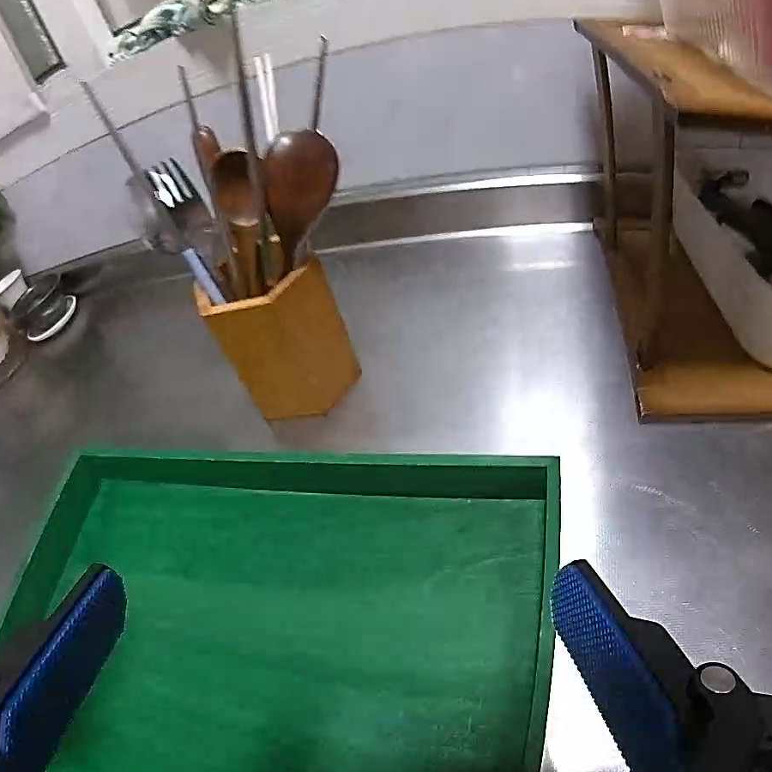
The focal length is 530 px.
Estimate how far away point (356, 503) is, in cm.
29.9
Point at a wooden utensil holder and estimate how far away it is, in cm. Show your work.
Position in the image: (284, 340)
Endpoints: (229, 360), (342, 319)
Span in pixels = sqrt((342 - 229)^2 + (360 - 319)^2) = 120 px
True span: about 7.8 cm
Distance from the camera = focal length * true span / span in pixels = 530 * 7.8 / 120 = 34.5 cm
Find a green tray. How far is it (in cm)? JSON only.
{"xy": [293, 771], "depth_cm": 21.2}
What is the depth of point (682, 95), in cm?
15.1
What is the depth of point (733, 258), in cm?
24.1
